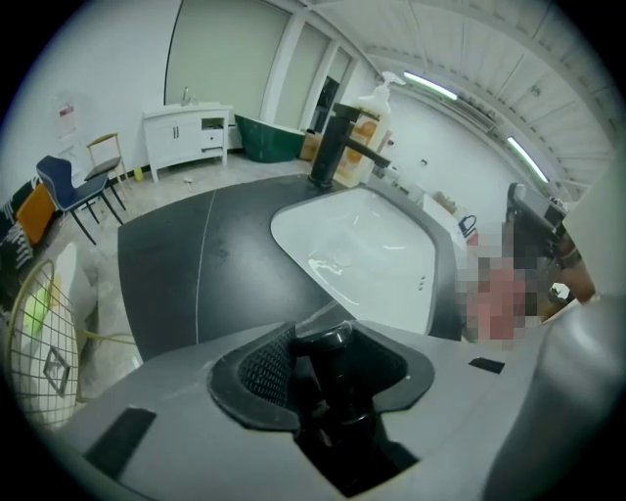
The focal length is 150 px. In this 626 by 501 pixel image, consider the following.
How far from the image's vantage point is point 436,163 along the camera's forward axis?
122.26 inches

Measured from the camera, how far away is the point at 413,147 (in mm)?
3304

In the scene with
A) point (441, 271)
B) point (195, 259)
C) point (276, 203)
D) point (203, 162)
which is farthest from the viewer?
point (203, 162)

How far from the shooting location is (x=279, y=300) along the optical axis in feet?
0.475

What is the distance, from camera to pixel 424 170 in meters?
3.409

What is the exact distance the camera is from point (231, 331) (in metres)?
0.111

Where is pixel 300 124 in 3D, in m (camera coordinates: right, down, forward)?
(-0.404, -2.782, 2.723)

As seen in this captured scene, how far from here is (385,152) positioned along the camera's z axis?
3.841 metres

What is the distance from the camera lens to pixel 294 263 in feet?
0.598

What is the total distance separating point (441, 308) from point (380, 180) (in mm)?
577

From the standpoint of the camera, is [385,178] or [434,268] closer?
[434,268]

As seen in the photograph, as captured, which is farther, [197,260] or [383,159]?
[383,159]

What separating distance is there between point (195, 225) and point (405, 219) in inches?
21.31

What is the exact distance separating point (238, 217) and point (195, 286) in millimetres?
113

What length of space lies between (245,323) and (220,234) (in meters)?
0.117

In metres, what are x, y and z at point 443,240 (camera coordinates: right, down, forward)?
(0.442, -0.031, 0.433)

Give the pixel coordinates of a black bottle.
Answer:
(328, 377)

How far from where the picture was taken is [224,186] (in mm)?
1449
